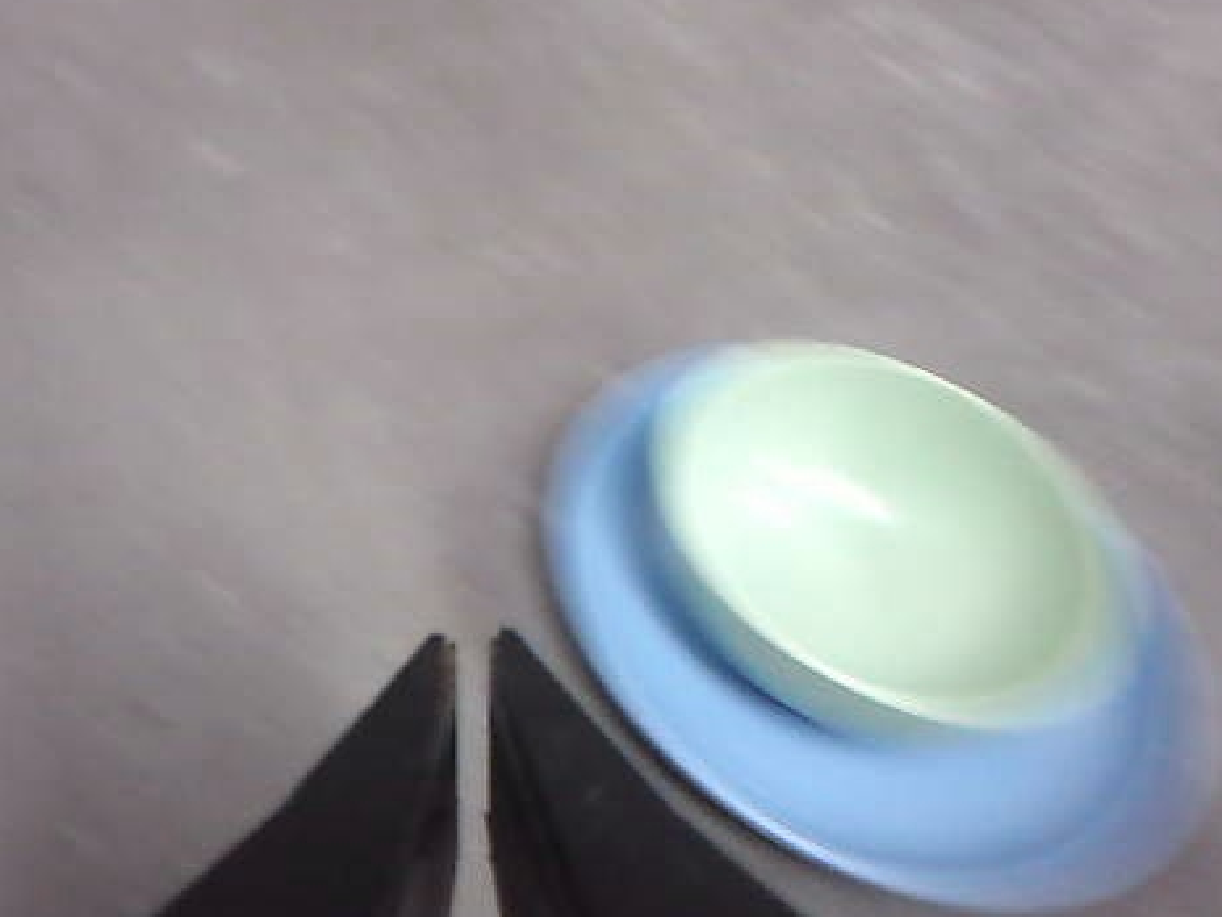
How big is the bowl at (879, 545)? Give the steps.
True size: about 14.3 cm
Opposite edges: (662, 550), (1098, 523)
Size in the image = sqrt((1098 - 662)^2 + (550 - 523)^2) = 437 px
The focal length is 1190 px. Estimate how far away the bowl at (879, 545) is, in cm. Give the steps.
Distance from the camera = focal length * true size / size in the image = 1190 * 14.3 / 437 = 38.9 cm
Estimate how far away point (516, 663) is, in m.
0.113
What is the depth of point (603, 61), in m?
0.643
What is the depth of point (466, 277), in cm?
50.7
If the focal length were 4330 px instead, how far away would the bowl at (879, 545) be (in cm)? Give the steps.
Distance from the camera = focal length * true size / size in the image = 4330 * 14.3 / 437 = 141.7 cm
